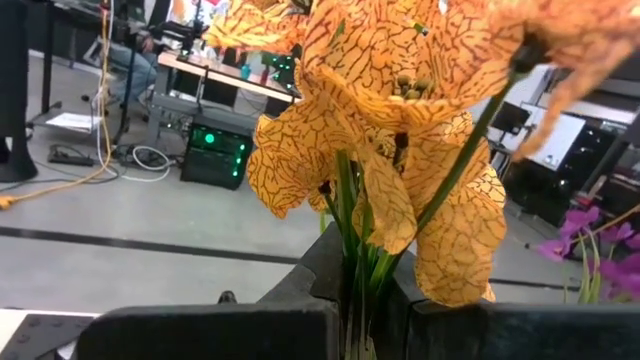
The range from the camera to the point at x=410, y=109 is 0.07 metres.
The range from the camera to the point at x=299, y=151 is 0.09 metres.
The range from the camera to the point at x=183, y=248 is 1.85 metres.
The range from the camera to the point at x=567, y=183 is 4.00 metres.
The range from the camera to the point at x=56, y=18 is 2.18 metres.
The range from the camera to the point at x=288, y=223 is 2.51 metres.
